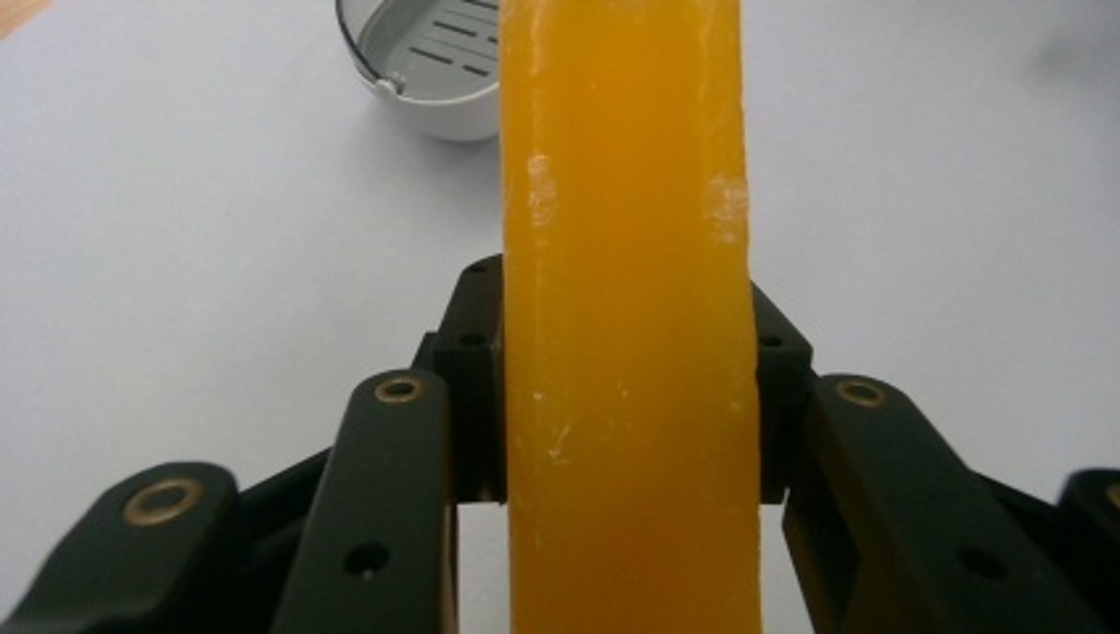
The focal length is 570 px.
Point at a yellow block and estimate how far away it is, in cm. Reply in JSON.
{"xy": [632, 392], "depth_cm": 7.5}
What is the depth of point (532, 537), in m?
0.075
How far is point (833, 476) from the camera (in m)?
0.068
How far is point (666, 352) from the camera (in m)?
0.075
